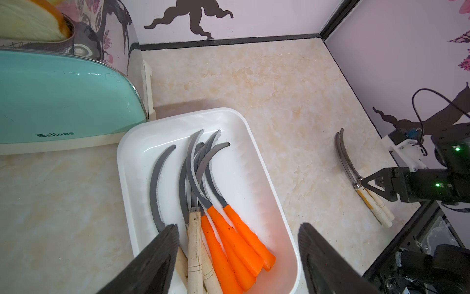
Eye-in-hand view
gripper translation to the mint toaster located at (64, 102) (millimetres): left by 217, then up by 35, then forward by 142
